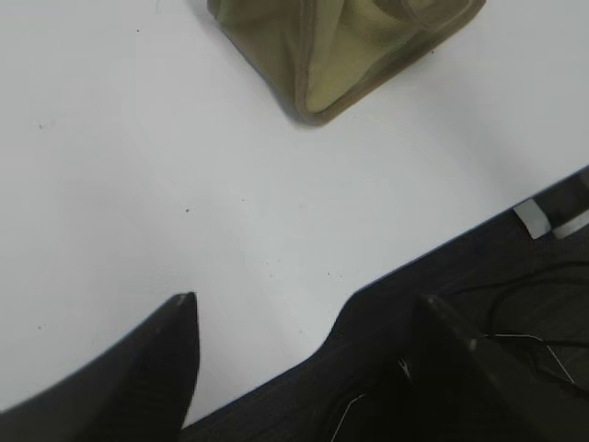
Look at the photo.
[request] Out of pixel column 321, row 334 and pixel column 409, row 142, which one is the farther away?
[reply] Pixel column 409, row 142
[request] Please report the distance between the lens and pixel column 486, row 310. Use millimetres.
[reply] 1028 mm
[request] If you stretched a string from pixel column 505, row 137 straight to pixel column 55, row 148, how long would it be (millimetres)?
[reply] 362 mm
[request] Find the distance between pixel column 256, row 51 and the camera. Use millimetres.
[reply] 383 mm
